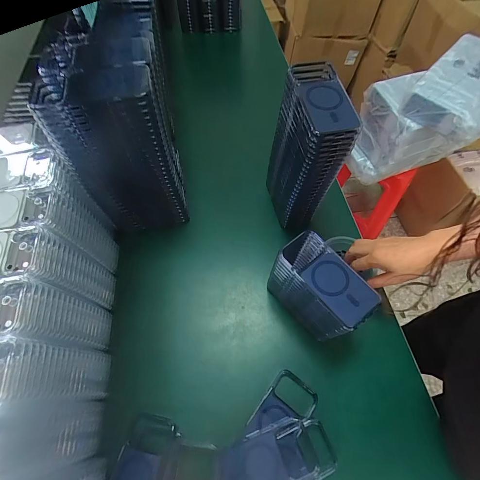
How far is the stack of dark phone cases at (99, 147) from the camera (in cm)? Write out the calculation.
Opposite edges: (83, 71), (134, 230)
Real size ≈ 32.0 cm
Size in the image = √((134 - 83)² + (230 - 71)²) = 167 px
Focal length ≈ 280 px
Depth = focal length · real size / size in the image = 280 · 32.0 / 167 = 53.7 cm
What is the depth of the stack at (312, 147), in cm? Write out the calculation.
Opposite edges: (328, 62), (292, 232)
Real size ≈ 32.9 cm
Size in the image = √((328 - 292)² + (232 - 62)²) = 174 px
Depth = focal length · real size / size in the image = 280 · 32.9 / 174 = 52.9 cm
